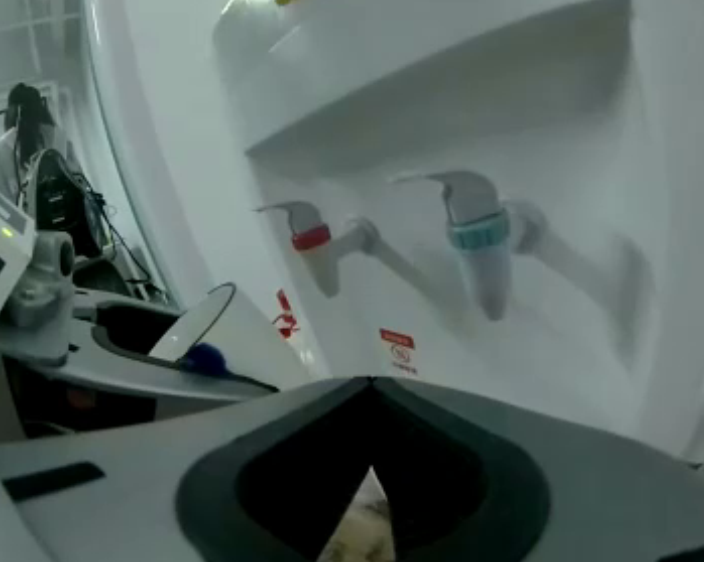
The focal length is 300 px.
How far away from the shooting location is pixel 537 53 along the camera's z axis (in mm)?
78

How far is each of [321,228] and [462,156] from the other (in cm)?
9.3

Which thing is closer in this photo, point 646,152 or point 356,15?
point 646,152

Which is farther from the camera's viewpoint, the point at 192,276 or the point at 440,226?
the point at 192,276

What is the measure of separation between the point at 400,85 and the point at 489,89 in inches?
1.58

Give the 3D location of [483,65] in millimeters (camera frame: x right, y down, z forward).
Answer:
(51, -83, 93)

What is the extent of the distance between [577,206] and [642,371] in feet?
0.308

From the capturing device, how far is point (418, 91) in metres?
0.117

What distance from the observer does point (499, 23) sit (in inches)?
2.93

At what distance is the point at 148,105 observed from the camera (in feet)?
1.694

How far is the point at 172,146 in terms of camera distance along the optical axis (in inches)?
22.35

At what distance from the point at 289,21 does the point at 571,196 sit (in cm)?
17.0

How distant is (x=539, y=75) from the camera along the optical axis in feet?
0.278

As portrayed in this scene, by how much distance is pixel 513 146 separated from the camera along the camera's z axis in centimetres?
11.2

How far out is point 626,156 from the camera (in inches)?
3.16

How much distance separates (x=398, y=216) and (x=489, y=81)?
9.7 cm

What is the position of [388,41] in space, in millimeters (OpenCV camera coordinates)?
(14, -101, 103)

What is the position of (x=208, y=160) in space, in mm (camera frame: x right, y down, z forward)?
(-328, -260, 621)

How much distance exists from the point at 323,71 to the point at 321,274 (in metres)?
0.119

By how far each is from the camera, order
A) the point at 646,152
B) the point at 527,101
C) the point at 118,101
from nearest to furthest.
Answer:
the point at 646,152 → the point at 527,101 → the point at 118,101

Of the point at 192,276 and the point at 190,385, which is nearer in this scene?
the point at 190,385

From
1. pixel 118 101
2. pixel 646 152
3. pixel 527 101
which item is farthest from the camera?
pixel 118 101

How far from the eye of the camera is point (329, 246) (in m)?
0.188
